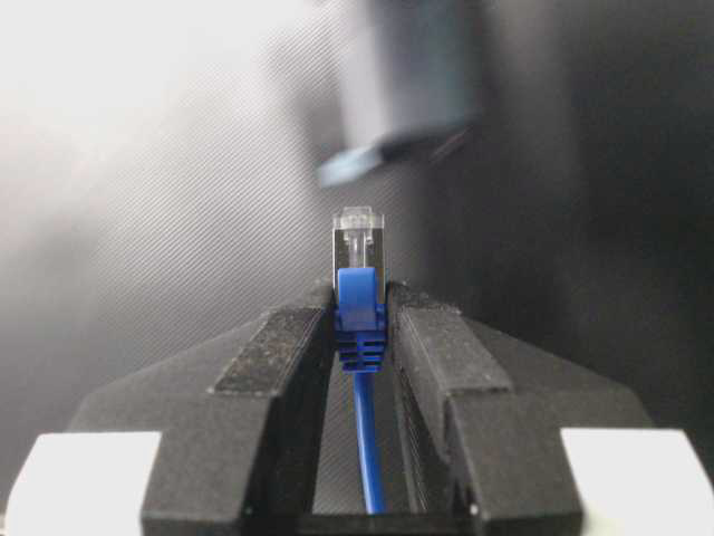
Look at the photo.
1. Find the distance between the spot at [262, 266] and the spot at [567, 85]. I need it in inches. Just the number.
3.5
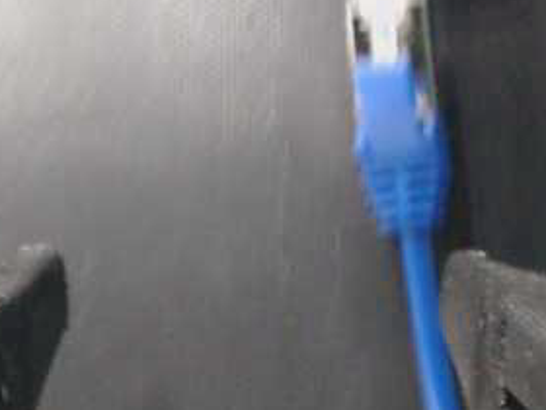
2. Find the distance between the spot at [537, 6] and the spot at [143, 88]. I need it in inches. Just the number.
2.3
